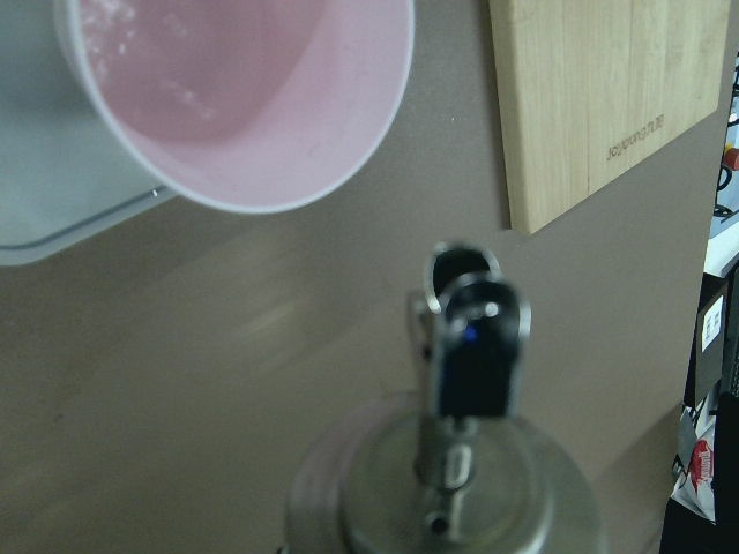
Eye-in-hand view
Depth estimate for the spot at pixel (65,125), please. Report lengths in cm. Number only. 16.9
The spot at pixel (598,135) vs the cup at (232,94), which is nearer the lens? cup at (232,94)
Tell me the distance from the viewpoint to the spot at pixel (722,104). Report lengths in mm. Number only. 487
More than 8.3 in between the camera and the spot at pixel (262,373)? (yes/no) yes
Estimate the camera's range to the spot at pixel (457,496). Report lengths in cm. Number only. 17.0
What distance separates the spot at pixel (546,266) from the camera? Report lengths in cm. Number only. 41.8
